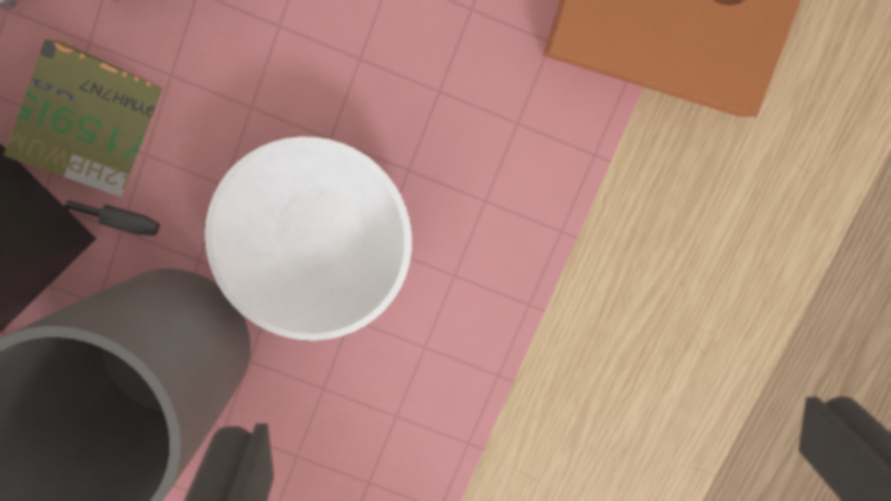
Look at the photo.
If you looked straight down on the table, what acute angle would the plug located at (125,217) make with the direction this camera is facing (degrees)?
76

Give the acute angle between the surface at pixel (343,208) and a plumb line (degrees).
90

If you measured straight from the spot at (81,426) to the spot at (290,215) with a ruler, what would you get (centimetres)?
13.1

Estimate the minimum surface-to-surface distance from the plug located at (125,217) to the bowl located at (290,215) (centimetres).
3.6

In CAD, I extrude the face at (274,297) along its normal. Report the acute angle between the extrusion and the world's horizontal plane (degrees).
40

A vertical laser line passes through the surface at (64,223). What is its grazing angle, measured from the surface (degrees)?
0

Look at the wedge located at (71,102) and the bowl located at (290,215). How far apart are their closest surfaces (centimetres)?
5.3

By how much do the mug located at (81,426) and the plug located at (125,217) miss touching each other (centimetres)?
1.7

